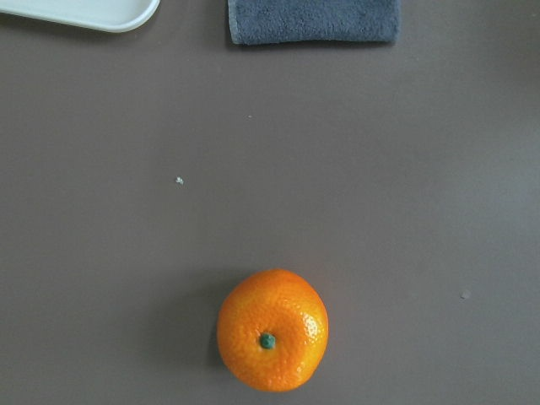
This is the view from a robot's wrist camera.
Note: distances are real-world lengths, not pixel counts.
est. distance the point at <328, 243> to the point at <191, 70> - 16.6 cm
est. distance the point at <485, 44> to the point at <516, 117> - 5.7 cm
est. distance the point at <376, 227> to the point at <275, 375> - 12.3 cm
